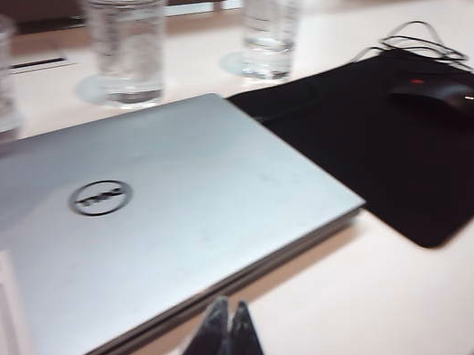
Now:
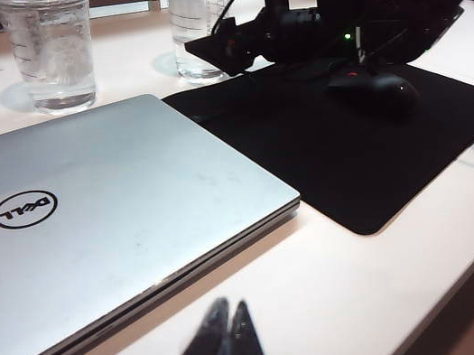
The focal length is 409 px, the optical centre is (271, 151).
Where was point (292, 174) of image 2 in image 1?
[356, 181]
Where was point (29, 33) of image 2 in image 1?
[109, 30]
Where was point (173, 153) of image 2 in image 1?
[238, 152]
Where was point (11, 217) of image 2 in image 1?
[87, 204]
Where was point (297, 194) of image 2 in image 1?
[362, 201]
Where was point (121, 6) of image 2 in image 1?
[188, 7]
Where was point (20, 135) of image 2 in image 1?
[96, 127]
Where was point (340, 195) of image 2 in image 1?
[406, 206]
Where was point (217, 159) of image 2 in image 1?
[280, 161]
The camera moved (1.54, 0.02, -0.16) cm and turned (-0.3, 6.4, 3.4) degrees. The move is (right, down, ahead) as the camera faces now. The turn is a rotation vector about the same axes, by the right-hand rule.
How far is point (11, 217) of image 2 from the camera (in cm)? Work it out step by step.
Same point in image 1: (87, 204)
Lens distortion: small
Corrected for the turn = (87, 204) rotated by (0.3, -6.4, -3.4) degrees = (33, 218)
Disparity in x = 33 − 11 = 22 px
Pixels from centre = 33 − 271 = -238 px
Depth = (focal length × move right − pixels from centre × move ahead) / disparity = (409 × 1.54 − (-238) × (-0.16)) / 22 = (629.86 − 38.08) / 22 = 591.78 / 22 = 26.9 cm
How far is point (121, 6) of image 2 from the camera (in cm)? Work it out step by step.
Same point in image 1: (188, 7)
Lens distortion: small
Corrected for the turn = (188, 7) rotated by (0.3, -6.4, -3.4) degrees = (130, 7)
Disparity in x = 130 − 121 = 9 px, too small to triangulate
Depth ≈ 75.9 cm
